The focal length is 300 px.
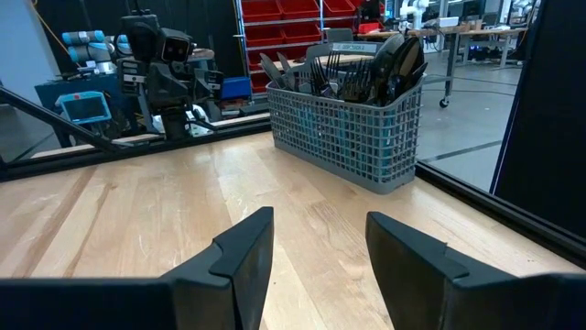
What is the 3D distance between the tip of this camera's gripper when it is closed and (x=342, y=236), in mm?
262

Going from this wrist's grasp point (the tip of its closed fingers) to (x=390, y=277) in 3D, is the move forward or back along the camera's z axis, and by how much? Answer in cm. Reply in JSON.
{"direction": "back", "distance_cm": 2.4}

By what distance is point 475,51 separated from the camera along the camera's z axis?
16.459ft

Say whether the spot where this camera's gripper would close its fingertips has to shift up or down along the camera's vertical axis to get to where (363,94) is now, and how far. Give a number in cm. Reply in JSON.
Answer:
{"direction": "up", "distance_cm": 11.9}

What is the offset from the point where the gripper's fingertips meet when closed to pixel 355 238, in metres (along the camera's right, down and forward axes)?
(0.061, 0.067, 0.242)

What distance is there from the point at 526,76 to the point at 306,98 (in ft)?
4.139

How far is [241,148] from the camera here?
668 mm

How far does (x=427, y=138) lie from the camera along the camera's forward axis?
2.699m

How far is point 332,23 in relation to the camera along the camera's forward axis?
422.7 cm

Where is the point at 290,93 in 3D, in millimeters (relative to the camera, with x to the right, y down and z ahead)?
(-8, -133, 541)

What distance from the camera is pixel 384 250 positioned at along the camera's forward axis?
8.8 centimetres

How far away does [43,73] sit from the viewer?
3.474 meters

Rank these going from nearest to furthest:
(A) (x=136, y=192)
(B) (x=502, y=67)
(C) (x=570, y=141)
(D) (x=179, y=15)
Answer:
(A) (x=136, y=192), (C) (x=570, y=141), (D) (x=179, y=15), (B) (x=502, y=67)

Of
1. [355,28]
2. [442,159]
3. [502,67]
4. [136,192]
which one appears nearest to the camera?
[136,192]

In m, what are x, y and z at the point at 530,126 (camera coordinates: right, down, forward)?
(1.018, -0.174, 1.270)

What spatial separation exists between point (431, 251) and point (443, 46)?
4.998 meters

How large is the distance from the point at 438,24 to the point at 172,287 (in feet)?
13.366

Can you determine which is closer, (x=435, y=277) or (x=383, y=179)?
(x=435, y=277)

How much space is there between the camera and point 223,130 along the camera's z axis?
73.3 centimetres

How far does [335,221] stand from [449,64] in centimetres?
402.6

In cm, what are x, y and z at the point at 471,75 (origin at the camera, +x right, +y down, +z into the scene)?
(291.1, -149.9, 486.9)

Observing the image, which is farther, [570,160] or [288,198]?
[570,160]

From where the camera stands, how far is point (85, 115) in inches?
91.76

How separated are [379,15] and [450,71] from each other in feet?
4.273

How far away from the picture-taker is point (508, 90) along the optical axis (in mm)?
4005

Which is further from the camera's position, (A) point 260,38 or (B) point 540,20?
(A) point 260,38

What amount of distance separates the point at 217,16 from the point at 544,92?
3359 mm
